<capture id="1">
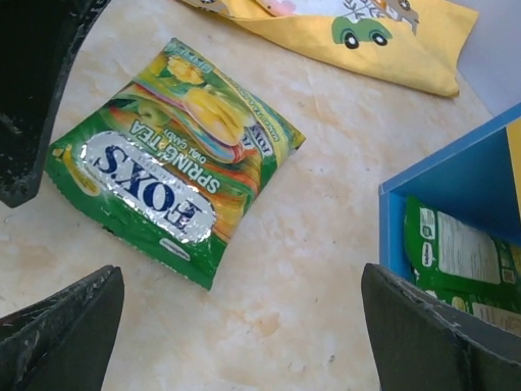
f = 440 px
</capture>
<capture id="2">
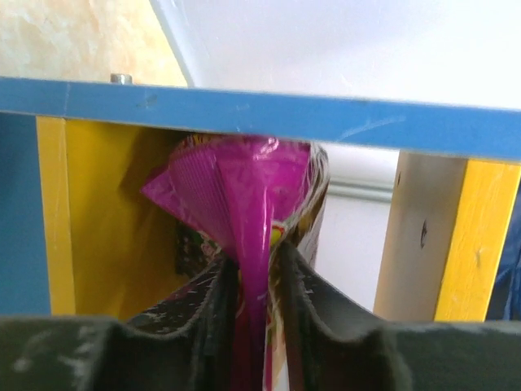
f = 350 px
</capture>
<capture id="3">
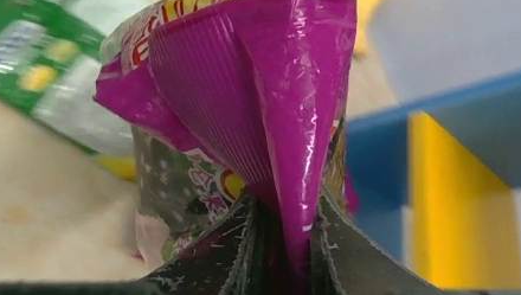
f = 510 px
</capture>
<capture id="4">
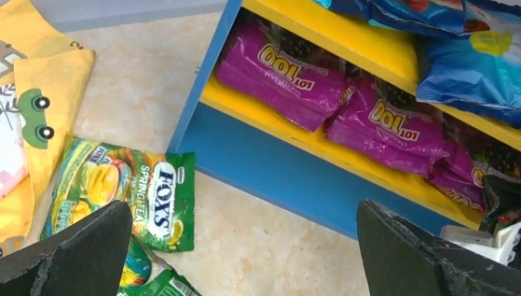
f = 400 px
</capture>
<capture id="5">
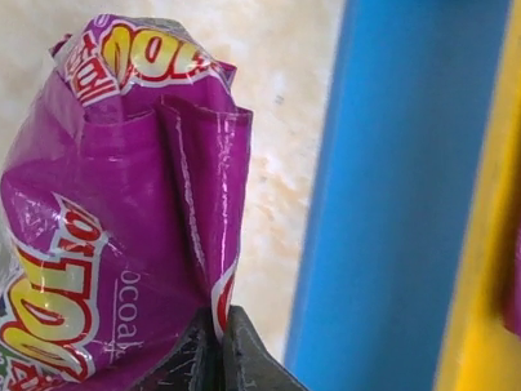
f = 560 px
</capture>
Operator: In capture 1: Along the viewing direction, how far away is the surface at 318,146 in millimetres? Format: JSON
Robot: {"estimate_mm": 404}
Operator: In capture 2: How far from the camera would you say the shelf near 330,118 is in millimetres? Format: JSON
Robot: {"estimate_mm": 91}
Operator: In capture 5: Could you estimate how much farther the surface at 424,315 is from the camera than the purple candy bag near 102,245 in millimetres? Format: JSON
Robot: {"estimate_mm": 392}
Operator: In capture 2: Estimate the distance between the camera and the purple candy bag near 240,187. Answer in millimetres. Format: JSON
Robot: {"estimate_mm": 113}
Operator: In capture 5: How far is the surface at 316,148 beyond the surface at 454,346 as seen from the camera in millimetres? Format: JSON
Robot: {"estimate_mm": 104}
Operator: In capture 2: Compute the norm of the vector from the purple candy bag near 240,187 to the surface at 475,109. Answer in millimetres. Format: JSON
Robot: {"estimate_mm": 68}
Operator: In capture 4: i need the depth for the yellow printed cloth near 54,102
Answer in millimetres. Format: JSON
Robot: {"estimate_mm": 504}
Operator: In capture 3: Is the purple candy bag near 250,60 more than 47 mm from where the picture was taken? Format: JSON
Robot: {"estimate": true}
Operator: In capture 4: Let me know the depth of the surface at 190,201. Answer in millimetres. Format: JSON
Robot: {"estimate_mm": 512}
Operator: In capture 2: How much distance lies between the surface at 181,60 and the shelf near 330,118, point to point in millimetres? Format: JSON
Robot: {"estimate_mm": 420}
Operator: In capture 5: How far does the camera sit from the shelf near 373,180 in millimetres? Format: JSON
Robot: {"estimate_mm": 451}
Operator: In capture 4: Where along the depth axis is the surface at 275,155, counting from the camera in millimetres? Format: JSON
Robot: {"estimate_mm": 613}
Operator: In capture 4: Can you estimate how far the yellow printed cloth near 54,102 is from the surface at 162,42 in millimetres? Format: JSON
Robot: {"estimate_mm": 224}
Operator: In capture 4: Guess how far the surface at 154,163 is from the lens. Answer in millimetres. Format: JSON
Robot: {"estimate_mm": 506}
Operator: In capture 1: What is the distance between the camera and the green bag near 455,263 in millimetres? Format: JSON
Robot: {"estimate_mm": 379}
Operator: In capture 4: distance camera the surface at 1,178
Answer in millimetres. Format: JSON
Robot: {"estimate_mm": 429}
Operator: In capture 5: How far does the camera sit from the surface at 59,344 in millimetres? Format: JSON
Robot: {"estimate_mm": 130}
